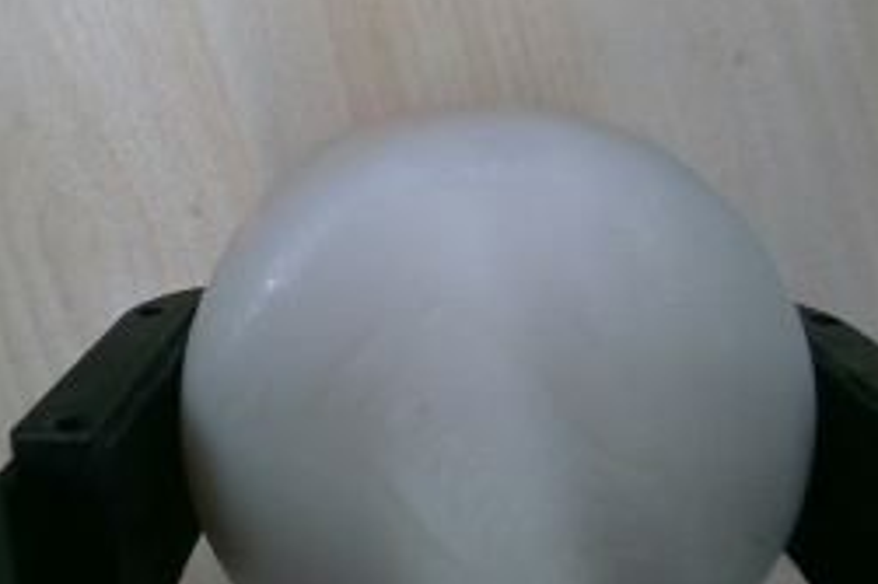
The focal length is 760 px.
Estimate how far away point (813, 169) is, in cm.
12.6
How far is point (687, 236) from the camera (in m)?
0.07
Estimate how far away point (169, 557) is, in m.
0.08
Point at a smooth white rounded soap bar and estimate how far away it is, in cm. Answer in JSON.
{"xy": [498, 393], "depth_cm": 6.5}
